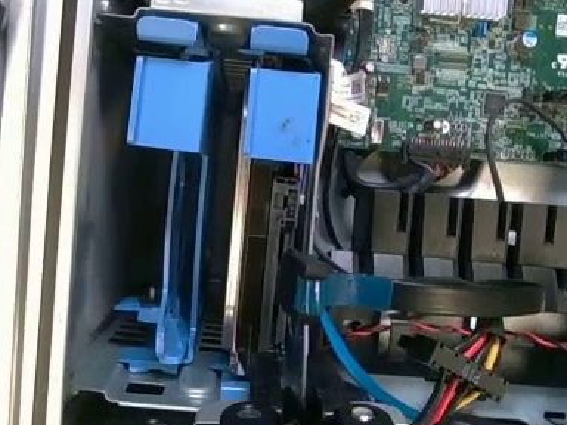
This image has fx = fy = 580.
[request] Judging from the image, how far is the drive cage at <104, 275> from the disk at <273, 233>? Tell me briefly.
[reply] Best guess: 7.3 cm.
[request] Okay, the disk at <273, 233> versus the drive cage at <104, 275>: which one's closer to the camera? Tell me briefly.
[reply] The disk is nearer.
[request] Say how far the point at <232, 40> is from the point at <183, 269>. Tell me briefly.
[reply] Close to 8.3 cm.
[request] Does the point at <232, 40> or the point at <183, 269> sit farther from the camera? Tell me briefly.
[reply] The point at <183, 269> is deeper.
